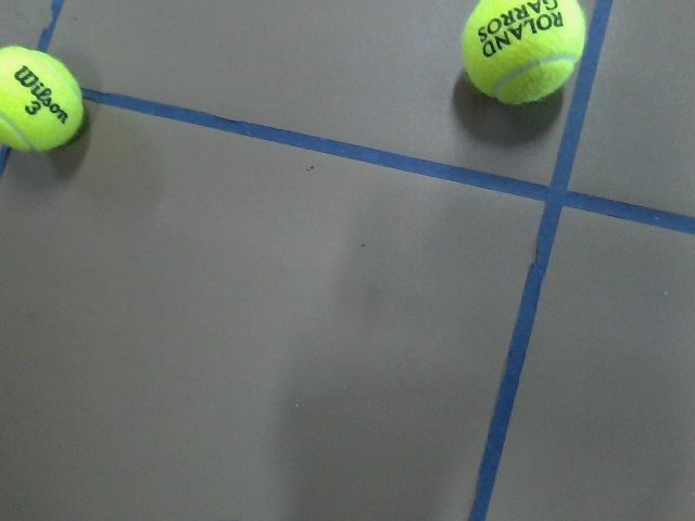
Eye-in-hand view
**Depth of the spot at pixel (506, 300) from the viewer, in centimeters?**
30.9

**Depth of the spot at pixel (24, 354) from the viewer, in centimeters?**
36.4

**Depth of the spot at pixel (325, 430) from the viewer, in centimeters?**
31.8

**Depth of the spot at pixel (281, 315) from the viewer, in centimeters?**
33.3

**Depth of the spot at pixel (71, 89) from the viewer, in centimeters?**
35.0

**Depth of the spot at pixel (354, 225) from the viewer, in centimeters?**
33.3

